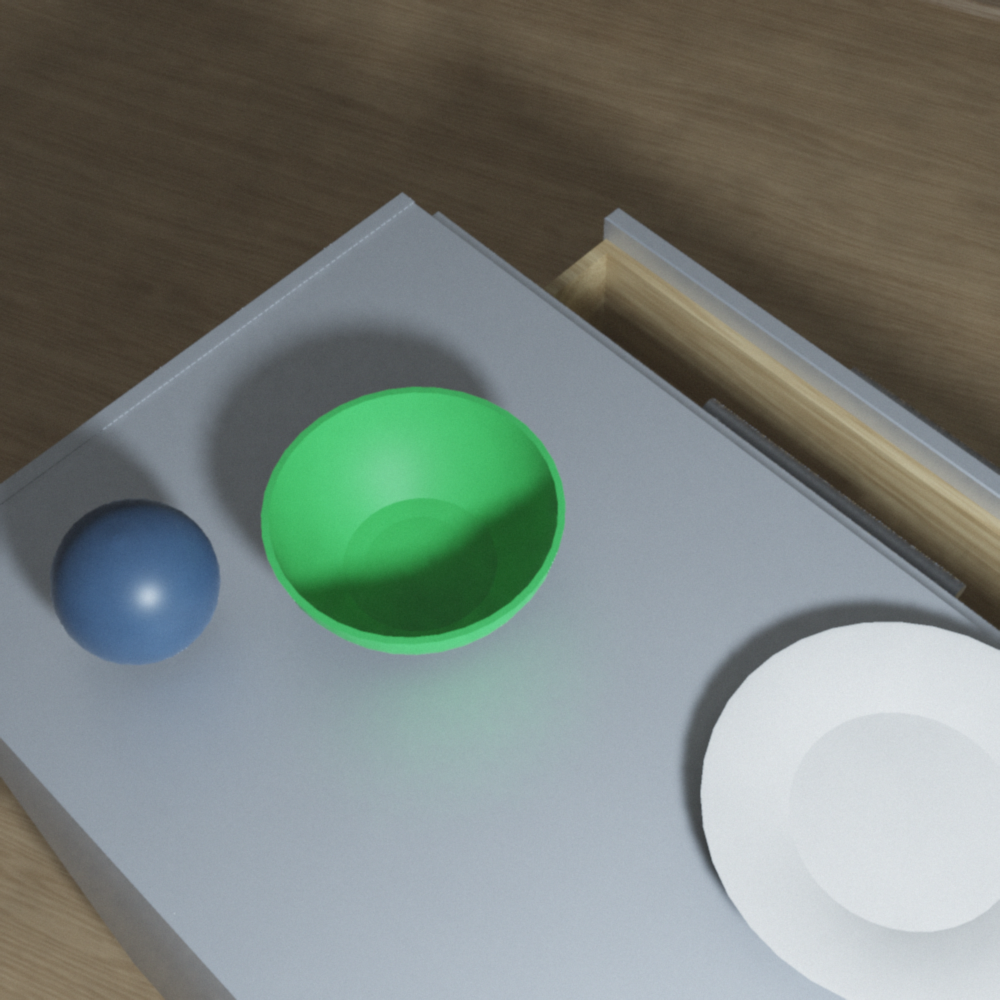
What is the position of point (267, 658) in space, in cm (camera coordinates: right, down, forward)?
(-9.7, 6.6, 67.2)

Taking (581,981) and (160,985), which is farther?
(160,985)

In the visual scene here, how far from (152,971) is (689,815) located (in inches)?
19.41

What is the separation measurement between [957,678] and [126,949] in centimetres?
65.6

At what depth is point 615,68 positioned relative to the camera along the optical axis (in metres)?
1.632

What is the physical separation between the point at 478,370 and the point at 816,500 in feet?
0.546

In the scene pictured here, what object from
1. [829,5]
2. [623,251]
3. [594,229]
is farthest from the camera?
[829,5]

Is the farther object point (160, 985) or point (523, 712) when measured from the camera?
point (160, 985)

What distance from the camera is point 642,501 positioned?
2.330 feet

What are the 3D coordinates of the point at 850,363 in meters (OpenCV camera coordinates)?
(0.310, -0.121, 1.423)

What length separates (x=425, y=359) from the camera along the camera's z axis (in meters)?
0.756

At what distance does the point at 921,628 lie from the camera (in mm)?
655

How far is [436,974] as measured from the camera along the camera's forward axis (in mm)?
599

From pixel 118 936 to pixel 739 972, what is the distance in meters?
0.569

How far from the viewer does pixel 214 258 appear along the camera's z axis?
4.940 ft

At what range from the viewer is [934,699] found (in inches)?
25.47

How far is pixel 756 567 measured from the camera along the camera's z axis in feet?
2.266
